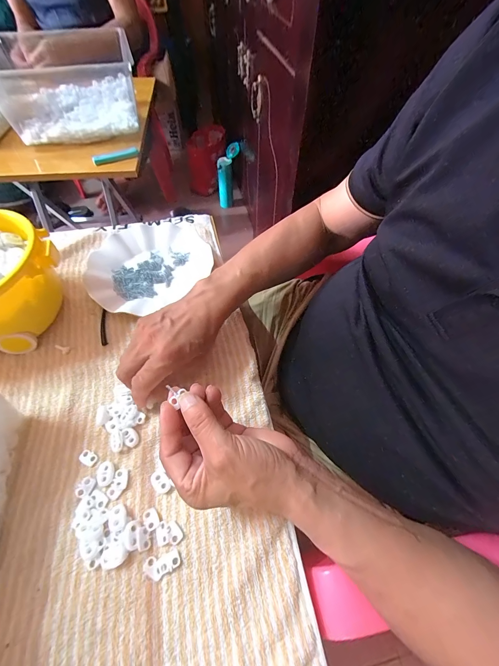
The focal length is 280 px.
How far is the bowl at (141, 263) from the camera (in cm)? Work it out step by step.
Edges: (85, 267), (214, 267)
Physical span ≈ 20.1 cm
Apparent span = 214 - 85 = 129 px
Distance = focal length · physical span / apparent span = 280 · 20.1 / 129 = 43.6 cm
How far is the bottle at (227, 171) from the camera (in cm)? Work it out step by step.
Edges: (232, 142), (223, 208)
Physical span ≈ 31.2 cm
Apparent span = √((232 - 223)² + (208 - 142)²) = 67 px
Distance = focal length · physical span / apparent span = 280 · 31.2 / 67 = 130.4 cm
